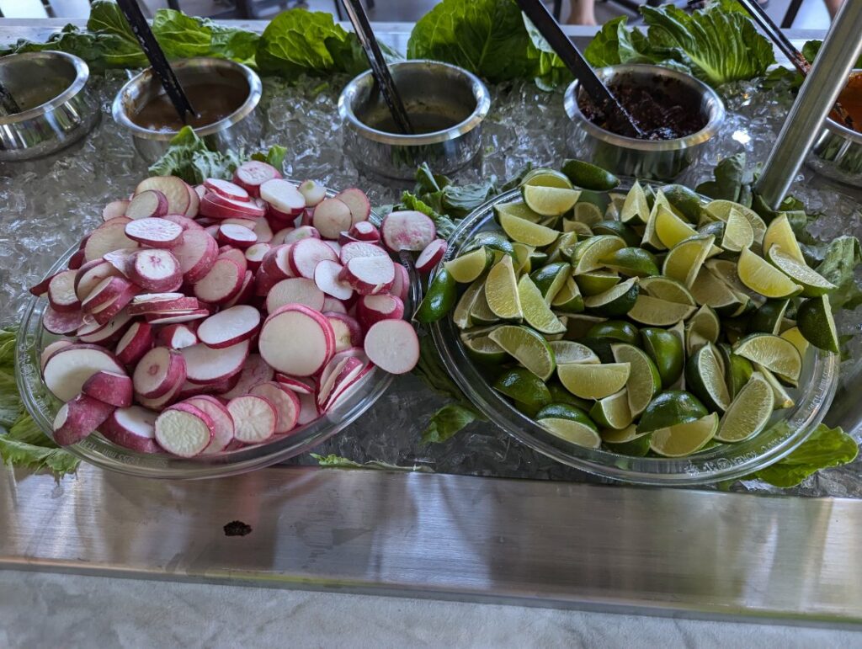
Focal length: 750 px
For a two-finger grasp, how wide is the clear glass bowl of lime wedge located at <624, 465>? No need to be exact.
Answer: 8 inches
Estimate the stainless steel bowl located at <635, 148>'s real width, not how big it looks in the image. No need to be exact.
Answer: 5 inches
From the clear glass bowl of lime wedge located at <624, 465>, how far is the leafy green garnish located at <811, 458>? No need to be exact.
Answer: 5 inches
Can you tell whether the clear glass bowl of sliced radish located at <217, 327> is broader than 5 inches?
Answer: yes
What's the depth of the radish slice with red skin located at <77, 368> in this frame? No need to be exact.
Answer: 17 inches
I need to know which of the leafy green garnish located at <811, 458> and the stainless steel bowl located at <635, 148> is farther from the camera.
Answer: the stainless steel bowl
